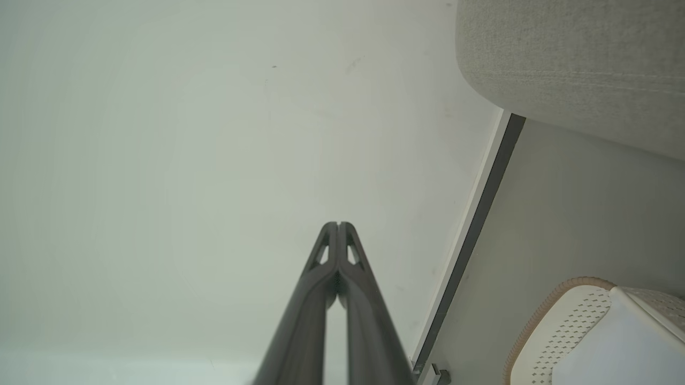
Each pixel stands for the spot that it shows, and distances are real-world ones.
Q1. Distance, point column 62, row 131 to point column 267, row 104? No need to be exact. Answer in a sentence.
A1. That's roughly 19 inches.

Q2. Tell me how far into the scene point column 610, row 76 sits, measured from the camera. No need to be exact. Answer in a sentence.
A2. Point column 610, row 76 sits about 6 inches away.

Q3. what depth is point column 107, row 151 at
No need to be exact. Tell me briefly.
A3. 23 inches, roughly.

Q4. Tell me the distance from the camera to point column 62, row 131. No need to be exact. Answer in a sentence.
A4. It's roughly 22 inches from the lens.

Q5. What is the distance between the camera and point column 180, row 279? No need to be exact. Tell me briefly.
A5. Maybe 31 inches.

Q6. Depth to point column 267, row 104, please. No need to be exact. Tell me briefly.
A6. 23 inches.

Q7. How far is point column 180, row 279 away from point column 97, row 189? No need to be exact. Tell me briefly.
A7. 13 inches

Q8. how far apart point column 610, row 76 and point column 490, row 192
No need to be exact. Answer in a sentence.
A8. I'd say 24 inches.

